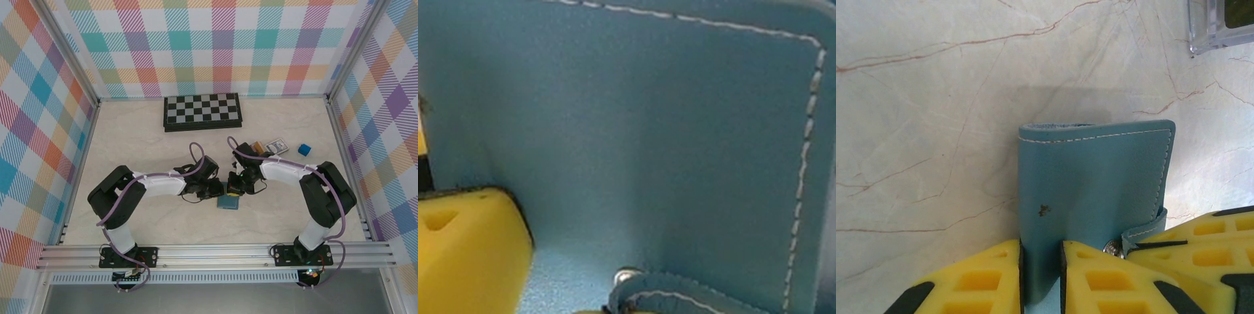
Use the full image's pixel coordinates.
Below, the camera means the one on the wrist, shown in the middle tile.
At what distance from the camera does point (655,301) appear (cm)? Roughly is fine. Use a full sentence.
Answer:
Relative to the camera, point (655,301) sits at a depth of 9 cm.
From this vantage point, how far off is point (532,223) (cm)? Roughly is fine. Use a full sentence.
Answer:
Looking through the camera, point (532,223) is about 10 cm away.
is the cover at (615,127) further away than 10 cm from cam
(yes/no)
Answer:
No.
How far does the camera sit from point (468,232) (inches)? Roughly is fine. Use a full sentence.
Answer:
From where the picture was taken, point (468,232) is about 4 in away.
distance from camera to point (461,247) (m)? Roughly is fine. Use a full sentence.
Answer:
From where the picture was taken, point (461,247) is about 0.09 m away.
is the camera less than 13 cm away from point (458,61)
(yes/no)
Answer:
Yes.
